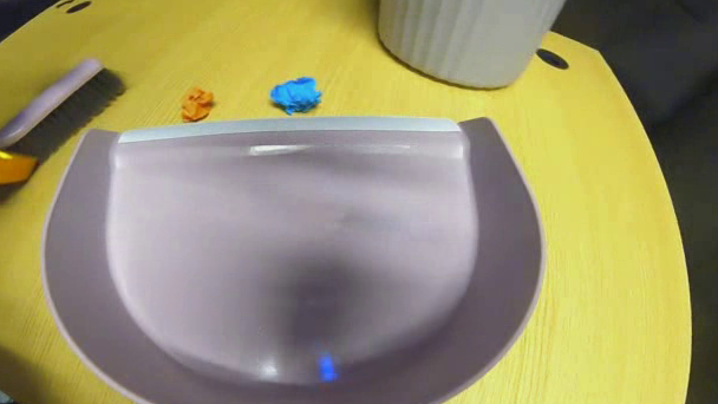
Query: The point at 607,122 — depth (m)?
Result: 0.415
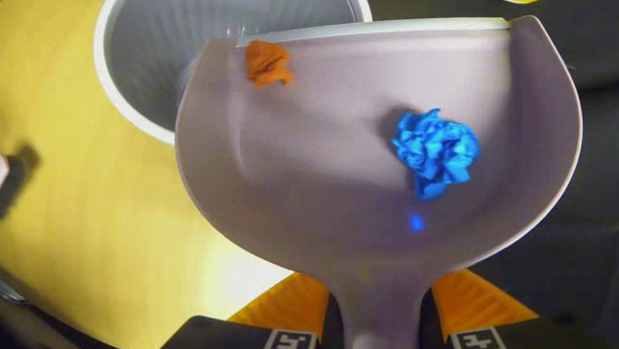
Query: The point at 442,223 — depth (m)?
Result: 0.151
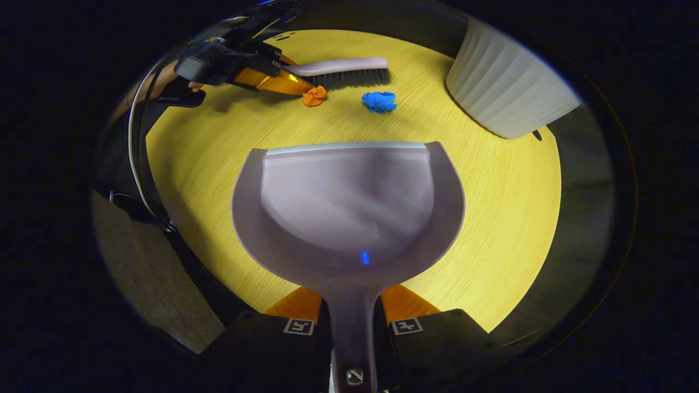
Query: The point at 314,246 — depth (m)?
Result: 0.165
